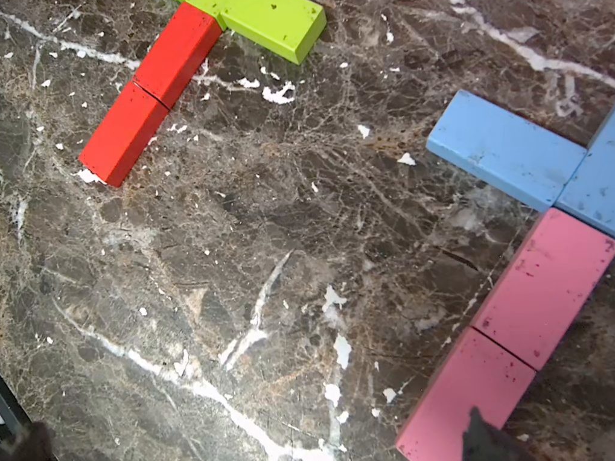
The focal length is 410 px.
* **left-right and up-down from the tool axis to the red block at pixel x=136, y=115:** left by 0.078 m; up by 0.020 m
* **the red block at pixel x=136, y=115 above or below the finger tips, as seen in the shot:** above
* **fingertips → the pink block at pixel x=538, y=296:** 0.146 m
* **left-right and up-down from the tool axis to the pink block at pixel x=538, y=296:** right by 0.121 m; down by 0.021 m
